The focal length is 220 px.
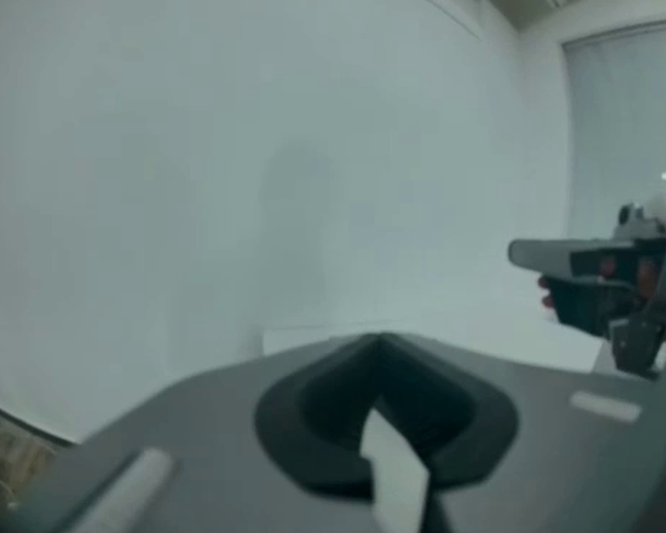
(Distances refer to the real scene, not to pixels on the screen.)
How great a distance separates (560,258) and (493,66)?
1282 millimetres

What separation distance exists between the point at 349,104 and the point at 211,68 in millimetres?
400

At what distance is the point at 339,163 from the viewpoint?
1.884ft

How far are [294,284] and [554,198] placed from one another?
1.25 m

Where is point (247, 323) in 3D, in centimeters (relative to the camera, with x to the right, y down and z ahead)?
(-24.4, 16.4, 62.3)

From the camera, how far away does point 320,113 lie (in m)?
0.52

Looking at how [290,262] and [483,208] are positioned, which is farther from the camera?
[483,208]

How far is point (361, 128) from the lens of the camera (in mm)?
559

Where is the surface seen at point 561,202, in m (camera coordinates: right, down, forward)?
(1.098, -0.268, 0.667)

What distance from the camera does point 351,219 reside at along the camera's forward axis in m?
0.63

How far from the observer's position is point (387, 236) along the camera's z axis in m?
0.68

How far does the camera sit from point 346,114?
1.758 feet

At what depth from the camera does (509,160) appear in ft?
2.57

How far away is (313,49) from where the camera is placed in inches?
17.64

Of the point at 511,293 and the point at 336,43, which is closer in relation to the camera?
the point at 336,43

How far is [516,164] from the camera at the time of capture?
80.9 centimetres

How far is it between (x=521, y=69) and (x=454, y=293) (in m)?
1.46

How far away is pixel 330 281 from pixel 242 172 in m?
0.39

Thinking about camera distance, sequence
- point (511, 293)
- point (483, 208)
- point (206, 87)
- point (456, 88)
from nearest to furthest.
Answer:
point (206, 87), point (456, 88), point (483, 208), point (511, 293)

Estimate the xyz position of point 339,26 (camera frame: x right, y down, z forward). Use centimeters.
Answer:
(-2.2, -73.8, 43.6)

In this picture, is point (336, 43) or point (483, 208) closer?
point (336, 43)

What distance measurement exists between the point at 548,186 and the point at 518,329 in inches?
29.53

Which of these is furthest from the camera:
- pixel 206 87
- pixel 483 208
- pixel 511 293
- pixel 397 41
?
pixel 511 293
